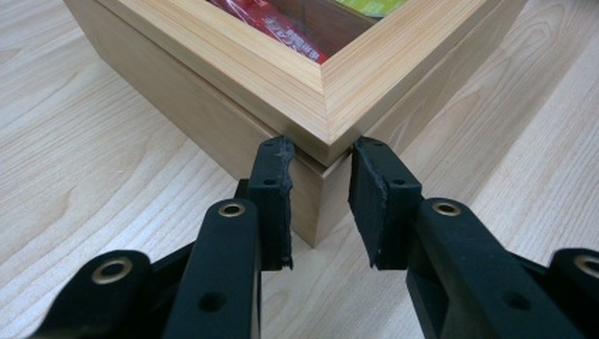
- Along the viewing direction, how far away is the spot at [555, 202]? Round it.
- It's 7 in away.
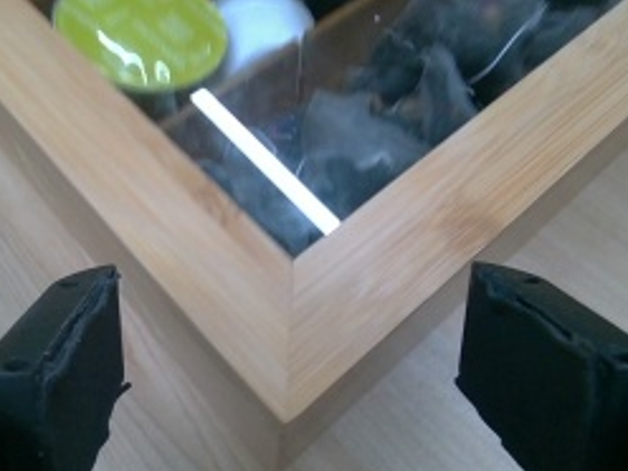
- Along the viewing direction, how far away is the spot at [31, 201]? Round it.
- It's 8 in away.
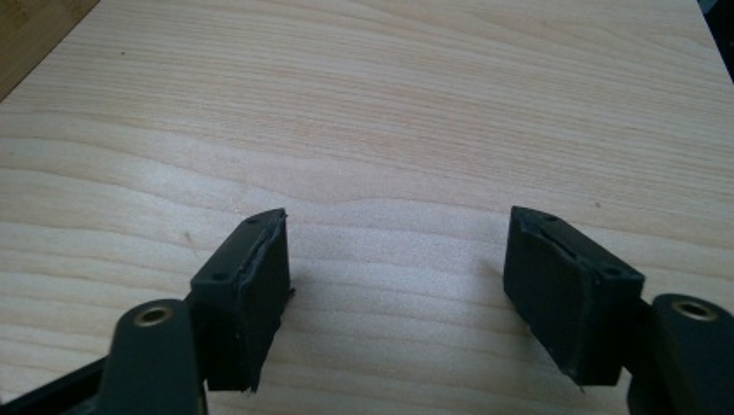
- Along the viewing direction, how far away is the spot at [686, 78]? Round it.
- It's 6 in away.
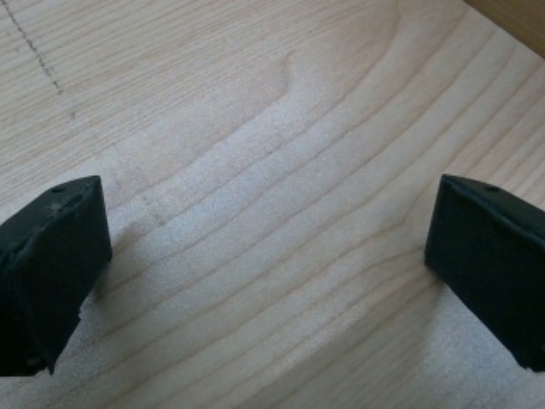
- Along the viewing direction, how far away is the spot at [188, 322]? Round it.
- It's 4 in away.
